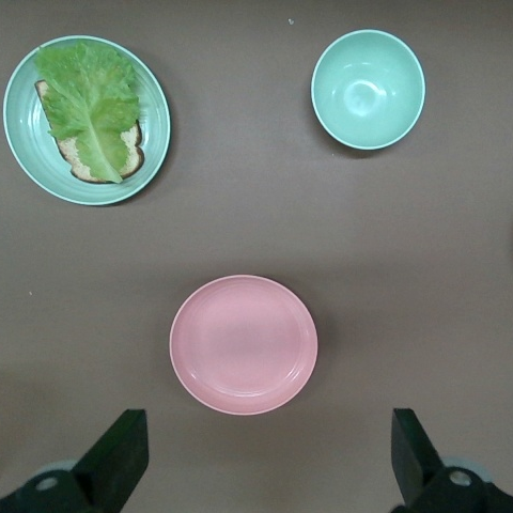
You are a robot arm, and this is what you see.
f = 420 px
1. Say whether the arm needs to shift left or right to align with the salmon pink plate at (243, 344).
left
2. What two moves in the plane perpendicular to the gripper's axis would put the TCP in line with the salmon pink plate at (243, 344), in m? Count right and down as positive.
(-0.066, 0.090)
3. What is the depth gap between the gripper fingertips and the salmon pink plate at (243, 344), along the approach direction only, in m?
0.408
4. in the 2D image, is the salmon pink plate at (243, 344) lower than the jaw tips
no
